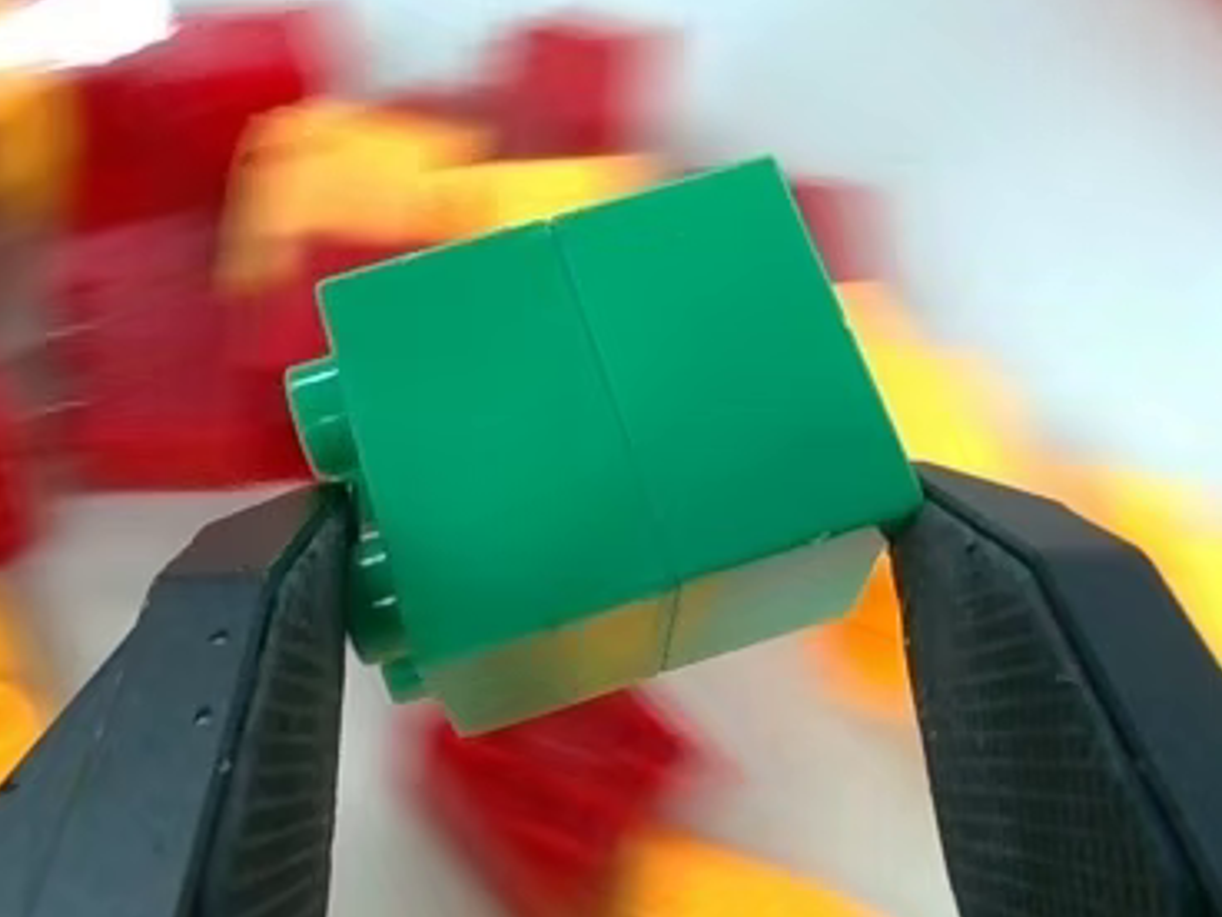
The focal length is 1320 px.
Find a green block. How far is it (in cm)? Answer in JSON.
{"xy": [592, 426], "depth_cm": 9.6}
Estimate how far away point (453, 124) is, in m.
0.232
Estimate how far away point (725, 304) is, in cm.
10.0
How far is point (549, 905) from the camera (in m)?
0.168
